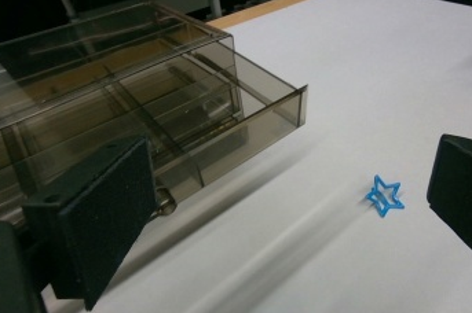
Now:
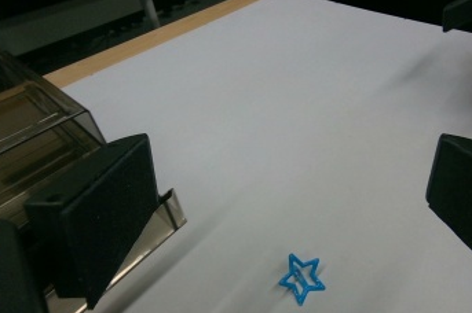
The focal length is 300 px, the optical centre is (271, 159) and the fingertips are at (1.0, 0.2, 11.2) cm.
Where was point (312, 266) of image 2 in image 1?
[393, 189]
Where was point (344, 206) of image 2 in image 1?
[421, 151]
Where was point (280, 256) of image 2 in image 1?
[363, 181]
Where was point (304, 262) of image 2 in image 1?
[387, 185]
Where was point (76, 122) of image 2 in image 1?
[221, 44]
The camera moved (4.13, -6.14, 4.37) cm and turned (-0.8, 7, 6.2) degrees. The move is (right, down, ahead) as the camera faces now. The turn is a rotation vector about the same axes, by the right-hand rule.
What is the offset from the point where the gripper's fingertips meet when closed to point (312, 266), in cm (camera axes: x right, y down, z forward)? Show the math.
Same point in image 1: (393, 189)
Lens distortion: small
Without the rotation = (393, 189) rotated by (0.8, -7, -6.2) degrees = (354, 173)
Parallax in y = 173 − 266 = -93 px
Pixels from centre = 173 − 159 = 14 px
Depth = (focal length × move down − pixels from centre × move ahead) / parallax = (300 × (-6.14) − 14 × 4.37) / (-93) = (-1842 − 61.18) / (-93) = -1903.18 / (-93) = 20.5 cm
Right of the camera = (x − centre x) × depth / focal length = (312 − 271) × 20.5 / 300 = 2.8 cm
Down from the camera = (y − centre y) × depth / focal length = (266 − 159) × 20.5 / 300 = 7.3 cm
From the fingertips = (right, down, depth) − fingertips = (2.8, 7.3, 20.5) − (1.0, 0.2, 11.2) = (1.8, 7.1, 9.3) cm
Would closing now pinch that exact spot? no
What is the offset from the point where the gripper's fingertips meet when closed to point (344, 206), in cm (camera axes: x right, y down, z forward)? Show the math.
Same point in image 1: (421, 151)
Lens distortion: small
Without the rotation = (421, 151) rotated by (0.8, -7, -6.2) degrees = (376, 134)
Parallax in y = 134 − 206 = -72 px
Pixels from centre = 134 − 159 = -25 px
Depth = (focal length × move down − pixels from centre × move ahead) / parallax = (300 × (-6.14) − (-25) × 4.37) / (-72) = (-1842 − (-109.25)) / (-72) = -1732.75 / (-72) = 24.1 cm
Right of the camera = (x − centre x) × depth / focal length = (344 − 271) × 24.1 / 300 = 5.9 cm
Down from the camera = (y − centre y) × depth / focal length = (206 − 159) × 24.1 / 300 = 3.8 cm
From the fingertips = (right, down, depth) − fingertips = (5.9, 3.8, 24.1) − (1.0, 0.2, 11.2) = (4.9, 3.6, 12.9) cm
Would closing now pinch that exact spot? no
